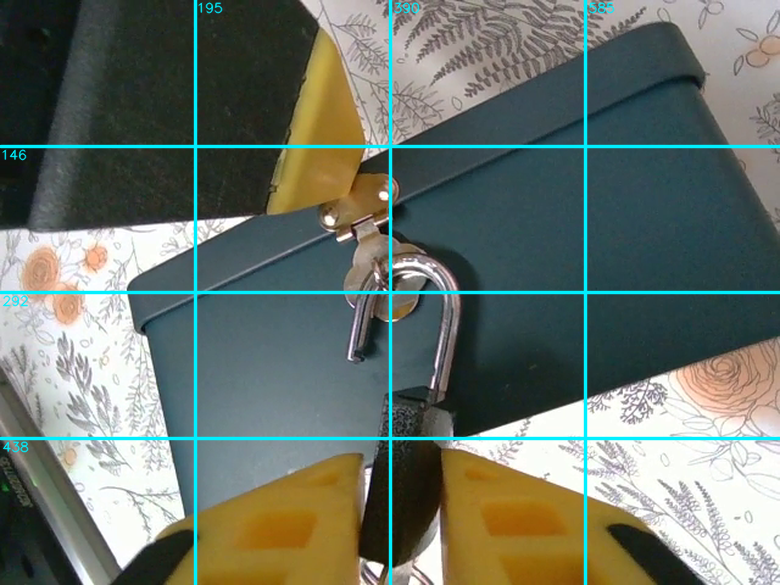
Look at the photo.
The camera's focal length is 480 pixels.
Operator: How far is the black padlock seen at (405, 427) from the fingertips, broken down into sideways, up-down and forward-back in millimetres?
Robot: 1 right, 18 up and 7 back
